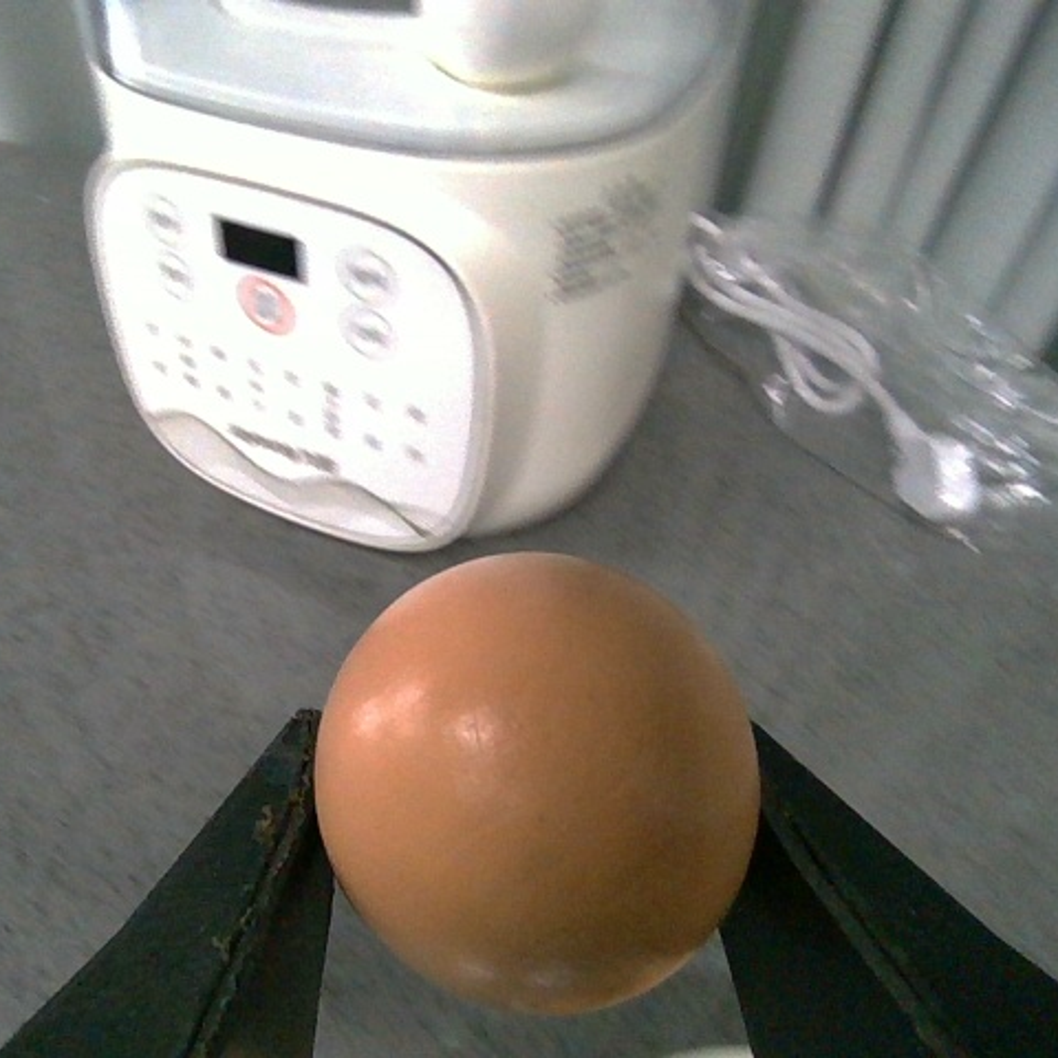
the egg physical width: 4 centimeters
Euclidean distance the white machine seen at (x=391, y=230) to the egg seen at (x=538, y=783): 20 centimeters
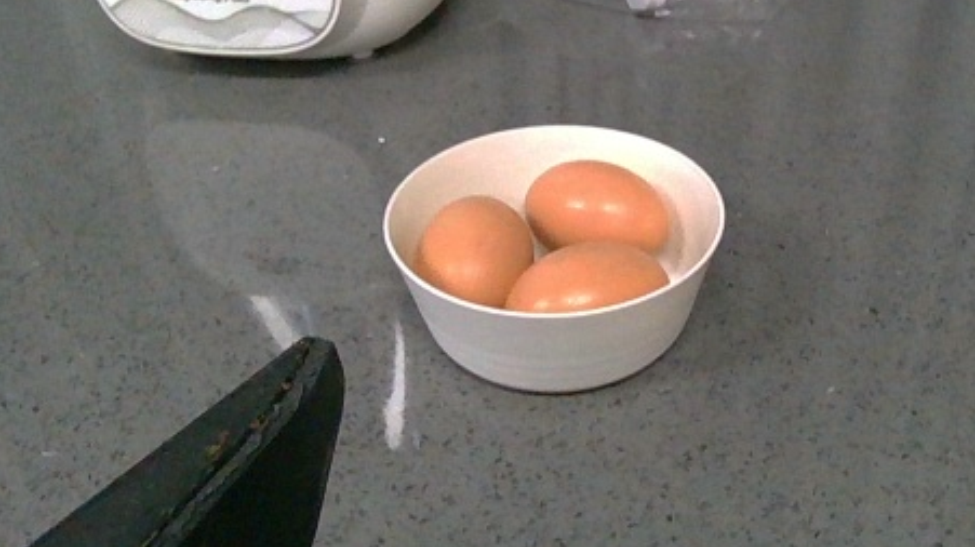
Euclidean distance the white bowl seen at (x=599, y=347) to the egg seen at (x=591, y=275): 2 centimeters
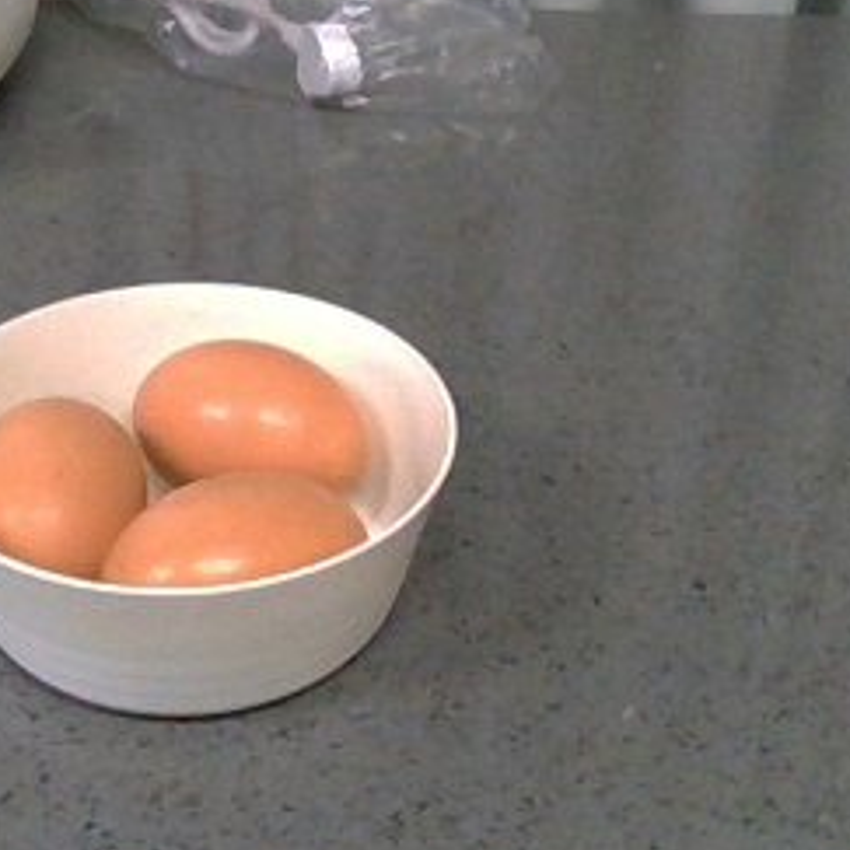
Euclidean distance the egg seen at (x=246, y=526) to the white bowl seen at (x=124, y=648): 3 centimeters
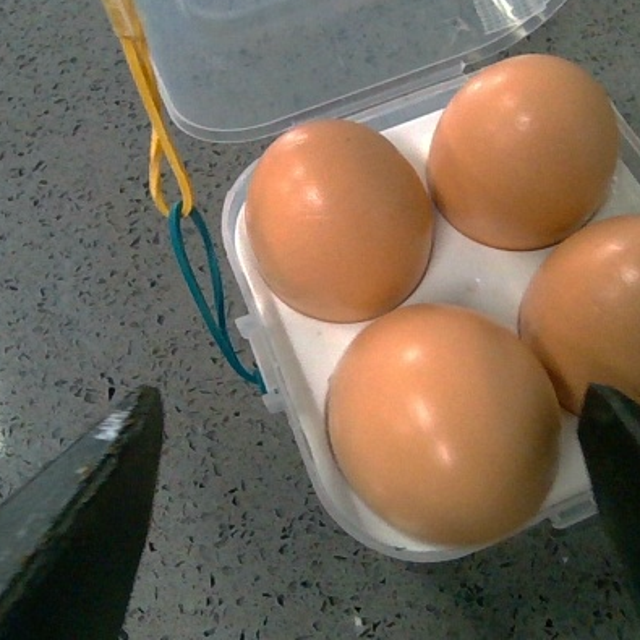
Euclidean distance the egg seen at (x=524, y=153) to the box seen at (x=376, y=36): 6 centimeters
